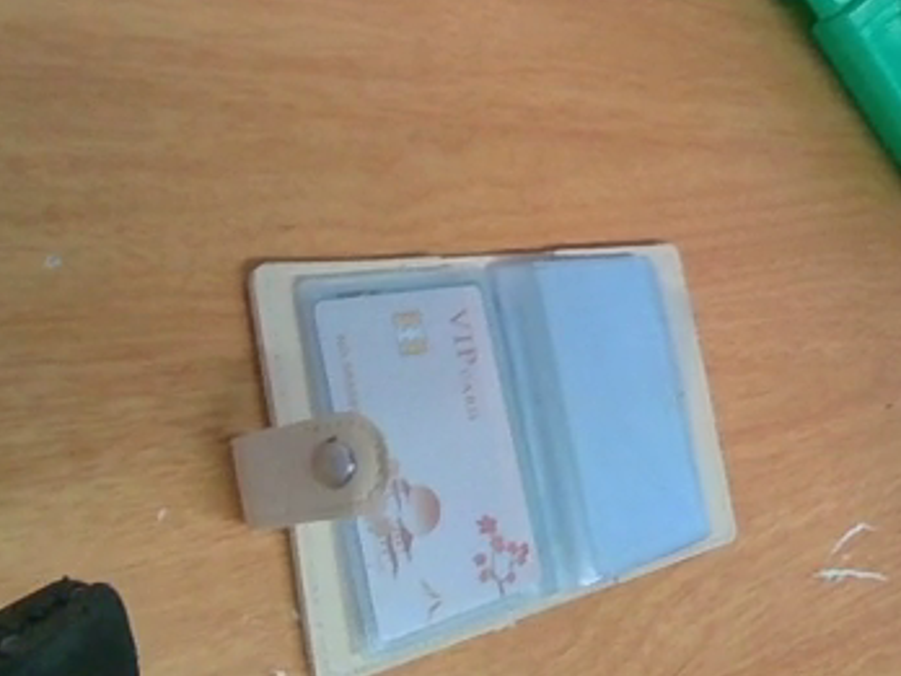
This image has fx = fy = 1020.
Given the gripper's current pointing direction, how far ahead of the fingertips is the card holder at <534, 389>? Roughly 7.2 inches.
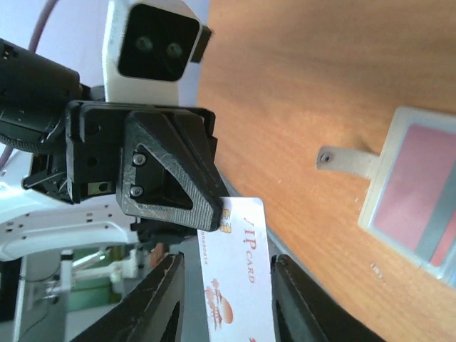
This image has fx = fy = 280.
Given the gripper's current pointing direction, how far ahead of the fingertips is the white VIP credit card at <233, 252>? Roughly 1.1 inches.
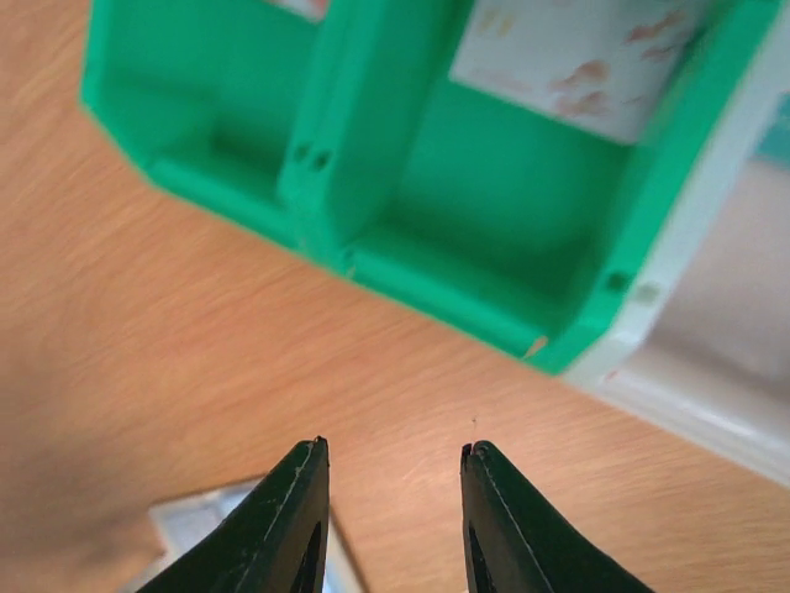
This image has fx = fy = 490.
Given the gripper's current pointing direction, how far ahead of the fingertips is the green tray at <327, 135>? Roughly 4.5 inches.
